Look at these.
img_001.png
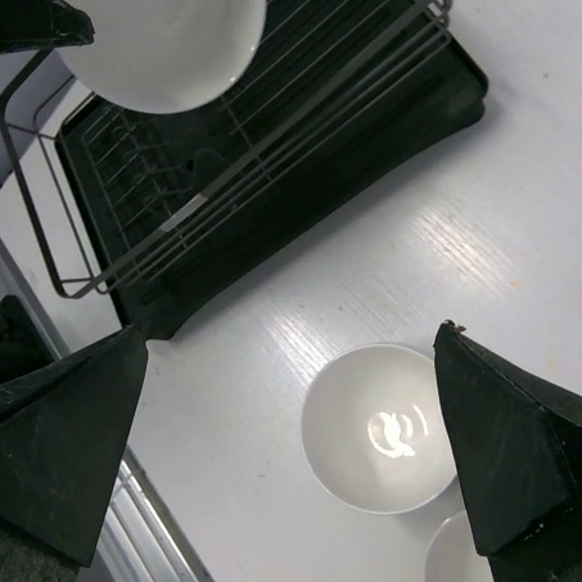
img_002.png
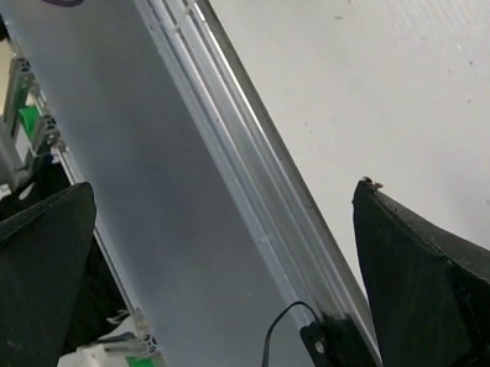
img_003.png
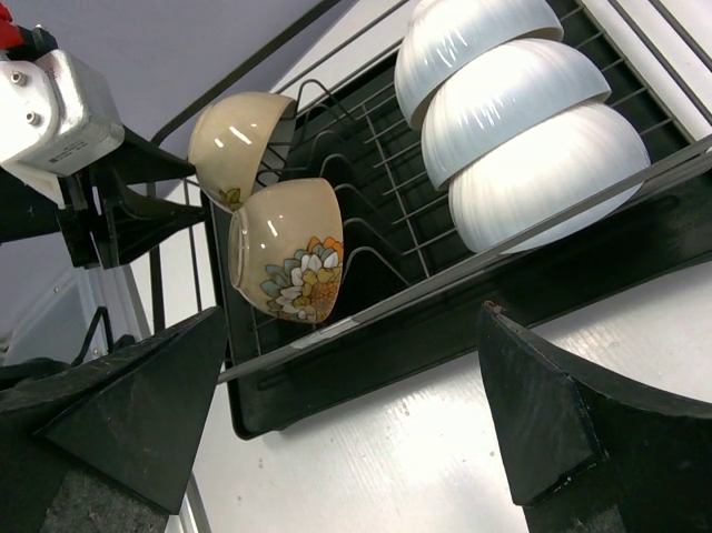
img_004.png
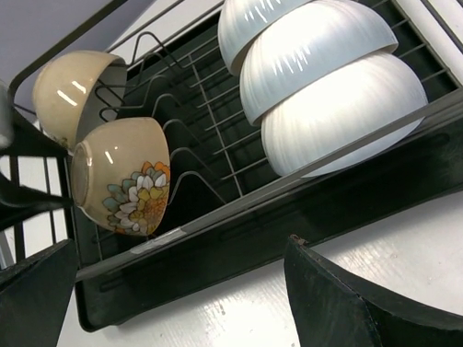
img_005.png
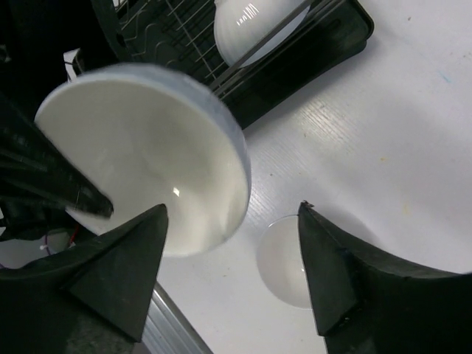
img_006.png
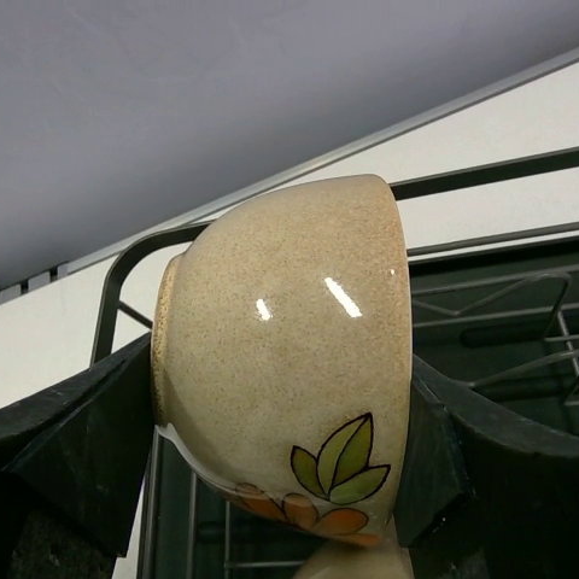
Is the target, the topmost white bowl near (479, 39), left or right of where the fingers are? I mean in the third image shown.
To reach the topmost white bowl near (479, 39), the hand has to go right.
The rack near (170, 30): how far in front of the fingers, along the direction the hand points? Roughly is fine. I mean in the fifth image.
In the gripper's forward direction, the gap from the tips to the rack near (170, 30) measures 369 millimeters.
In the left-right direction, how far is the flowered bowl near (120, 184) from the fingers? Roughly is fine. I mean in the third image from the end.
Measured left/right from the fingertips, the flowered bowl near (120, 184) sits 53 millimeters to the left.
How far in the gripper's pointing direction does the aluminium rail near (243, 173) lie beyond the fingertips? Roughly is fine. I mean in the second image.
For the fingertips to be even with the aluminium rail near (243, 173), the arm must advance 184 millimeters.
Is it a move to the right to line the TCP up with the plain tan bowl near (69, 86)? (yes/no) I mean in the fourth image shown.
No
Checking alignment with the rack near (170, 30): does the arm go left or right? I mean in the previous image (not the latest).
Compared with the jaws, the rack near (170, 30) is off to the left.
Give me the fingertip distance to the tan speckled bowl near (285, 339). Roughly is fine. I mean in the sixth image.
From the fingertips, the distance to the tan speckled bowl near (285, 339) comes to 46 millimeters.
